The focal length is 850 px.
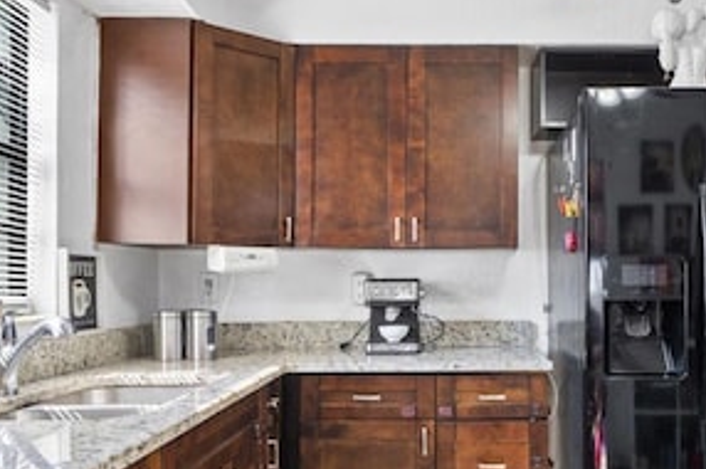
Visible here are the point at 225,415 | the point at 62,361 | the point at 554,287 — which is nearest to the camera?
the point at 225,415

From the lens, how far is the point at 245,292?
3758 mm

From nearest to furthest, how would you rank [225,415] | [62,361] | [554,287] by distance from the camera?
[225,415], [62,361], [554,287]

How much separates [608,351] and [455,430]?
664mm

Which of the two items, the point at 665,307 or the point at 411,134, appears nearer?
the point at 665,307

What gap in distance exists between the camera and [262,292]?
3.76 metres

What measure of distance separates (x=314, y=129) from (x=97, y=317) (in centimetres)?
111

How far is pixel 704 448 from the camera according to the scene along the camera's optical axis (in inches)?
101

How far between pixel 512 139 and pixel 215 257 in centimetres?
126

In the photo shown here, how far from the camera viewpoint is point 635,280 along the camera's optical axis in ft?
8.55

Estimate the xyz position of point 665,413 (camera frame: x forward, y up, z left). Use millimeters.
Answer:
(2575, -568, -992)

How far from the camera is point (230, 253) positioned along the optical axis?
3.26m

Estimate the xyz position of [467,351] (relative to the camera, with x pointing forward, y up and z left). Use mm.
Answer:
(3465, -489, -480)

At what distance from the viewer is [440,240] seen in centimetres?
342

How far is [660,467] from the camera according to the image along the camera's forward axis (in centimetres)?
257

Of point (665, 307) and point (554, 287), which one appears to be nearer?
point (665, 307)

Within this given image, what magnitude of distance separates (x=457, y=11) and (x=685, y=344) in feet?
5.49

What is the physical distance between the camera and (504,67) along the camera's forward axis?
3.47 metres

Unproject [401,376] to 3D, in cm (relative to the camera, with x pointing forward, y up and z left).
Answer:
(302, -51, -18)

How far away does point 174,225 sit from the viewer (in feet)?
10.4

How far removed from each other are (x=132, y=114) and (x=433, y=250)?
1.29 meters

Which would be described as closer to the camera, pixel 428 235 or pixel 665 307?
pixel 665 307

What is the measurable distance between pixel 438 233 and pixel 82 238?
133cm
